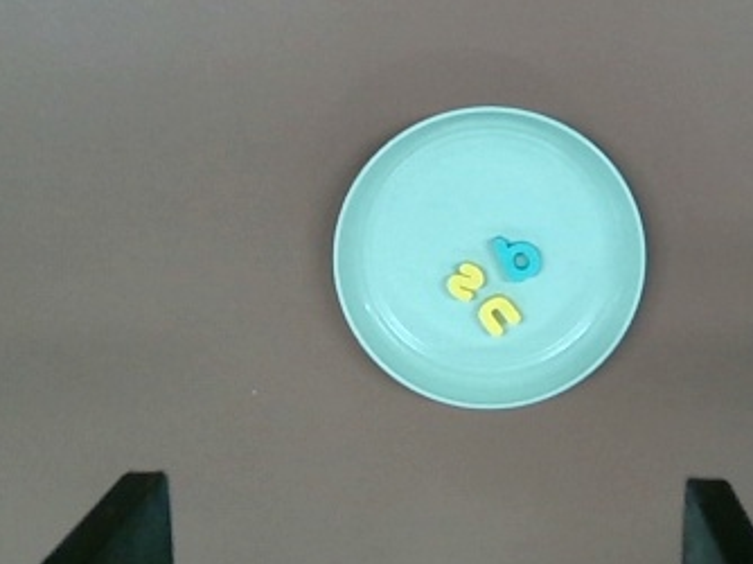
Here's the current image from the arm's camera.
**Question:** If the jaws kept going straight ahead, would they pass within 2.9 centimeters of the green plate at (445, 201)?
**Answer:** Yes

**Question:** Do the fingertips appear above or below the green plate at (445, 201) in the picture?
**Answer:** Below

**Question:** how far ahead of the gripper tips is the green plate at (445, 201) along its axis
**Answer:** 40.7 centimeters

